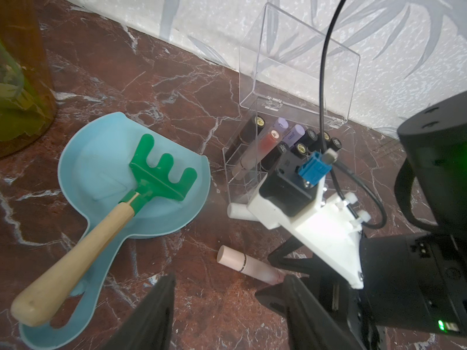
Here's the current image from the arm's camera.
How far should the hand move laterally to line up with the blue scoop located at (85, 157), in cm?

Left: 15.2 centimetres

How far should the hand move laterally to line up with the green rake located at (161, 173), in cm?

Left: 7.4 centimetres

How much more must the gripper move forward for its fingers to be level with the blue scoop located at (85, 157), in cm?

13.2 centimetres

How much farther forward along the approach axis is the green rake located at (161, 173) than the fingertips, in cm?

13.5 centimetres

